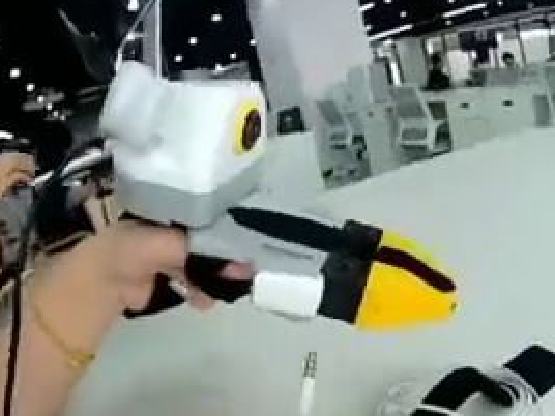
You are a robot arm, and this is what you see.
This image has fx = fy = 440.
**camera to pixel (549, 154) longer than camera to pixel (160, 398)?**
yep

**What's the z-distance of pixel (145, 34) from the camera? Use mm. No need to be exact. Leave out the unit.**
763

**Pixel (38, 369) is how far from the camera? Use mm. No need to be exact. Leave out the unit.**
238

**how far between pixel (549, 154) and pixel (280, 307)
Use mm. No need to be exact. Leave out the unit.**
707

